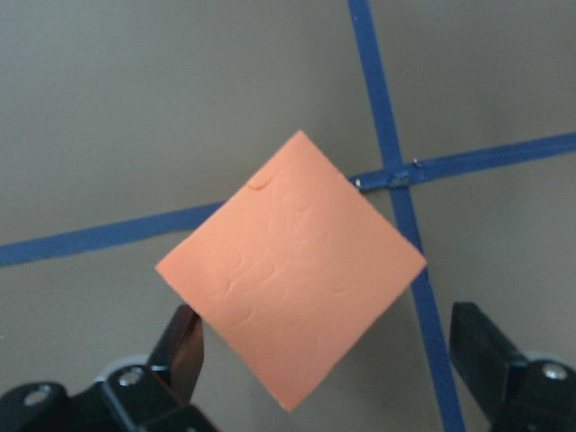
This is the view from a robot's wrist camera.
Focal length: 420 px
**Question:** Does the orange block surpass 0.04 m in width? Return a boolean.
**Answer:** True

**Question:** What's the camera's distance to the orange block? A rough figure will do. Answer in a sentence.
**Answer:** The distance between the camera and the orange block comes out to 0.13 m.

